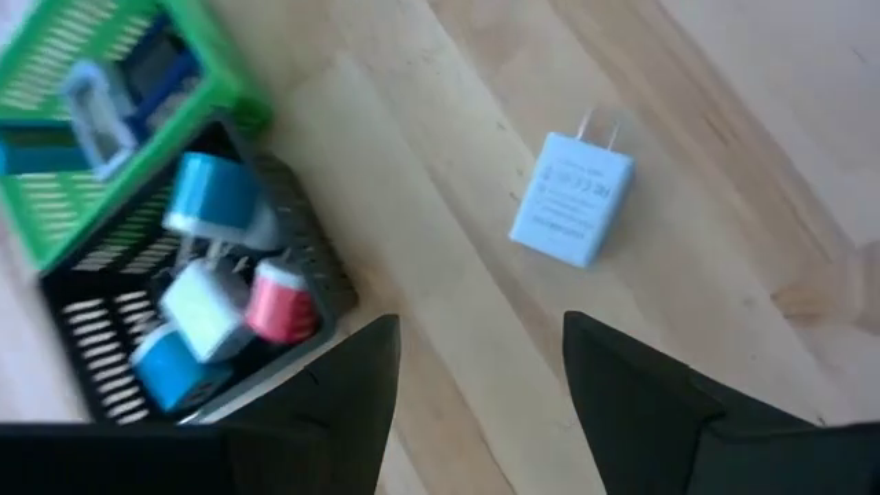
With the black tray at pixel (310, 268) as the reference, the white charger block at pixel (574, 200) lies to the right in the picture.
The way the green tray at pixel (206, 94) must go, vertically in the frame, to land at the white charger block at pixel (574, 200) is down.
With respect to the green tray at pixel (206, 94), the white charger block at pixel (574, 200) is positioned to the right in the frame.
